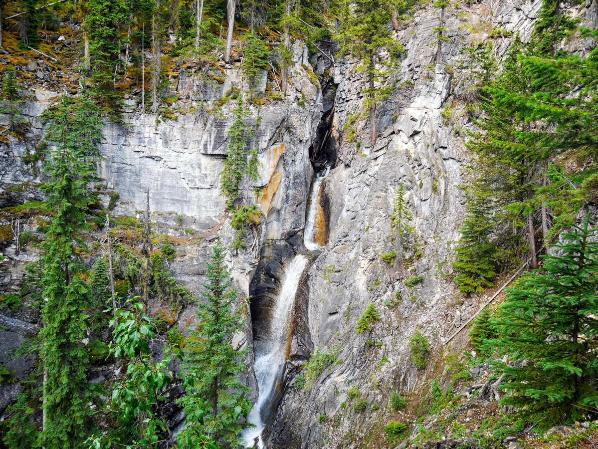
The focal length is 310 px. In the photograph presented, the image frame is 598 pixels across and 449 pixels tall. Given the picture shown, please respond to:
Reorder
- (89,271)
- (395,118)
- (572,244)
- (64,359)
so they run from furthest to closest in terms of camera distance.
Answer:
(395,118) → (89,271) → (64,359) → (572,244)

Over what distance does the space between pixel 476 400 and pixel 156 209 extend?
2278 cm

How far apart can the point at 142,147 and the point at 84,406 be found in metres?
18.0

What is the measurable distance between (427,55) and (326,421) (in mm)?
24706

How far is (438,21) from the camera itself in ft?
75.6

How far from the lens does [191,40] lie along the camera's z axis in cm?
2627

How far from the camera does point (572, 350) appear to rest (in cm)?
503

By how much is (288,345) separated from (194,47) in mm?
25339

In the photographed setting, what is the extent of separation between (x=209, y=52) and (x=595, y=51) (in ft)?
88.7

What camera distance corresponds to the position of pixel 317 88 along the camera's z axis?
1137 inches

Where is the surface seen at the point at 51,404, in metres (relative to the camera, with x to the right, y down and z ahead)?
(-10.34, 7.50, 12.82)

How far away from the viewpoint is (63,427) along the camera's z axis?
12.8 meters

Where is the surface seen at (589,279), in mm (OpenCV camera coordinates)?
(4655, 884, 4930)

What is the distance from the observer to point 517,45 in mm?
14516

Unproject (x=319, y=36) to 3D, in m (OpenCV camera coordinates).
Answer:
(2.01, -18.02, 29.50)

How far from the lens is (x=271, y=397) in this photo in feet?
67.4

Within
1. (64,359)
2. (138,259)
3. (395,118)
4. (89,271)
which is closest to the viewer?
(64,359)

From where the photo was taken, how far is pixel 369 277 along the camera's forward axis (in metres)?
18.7

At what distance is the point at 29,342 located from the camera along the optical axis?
14773mm

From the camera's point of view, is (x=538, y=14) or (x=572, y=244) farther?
(x=538, y=14)

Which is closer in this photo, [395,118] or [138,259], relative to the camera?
[138,259]

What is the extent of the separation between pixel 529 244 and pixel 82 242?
756 inches

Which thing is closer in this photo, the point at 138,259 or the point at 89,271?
the point at 89,271
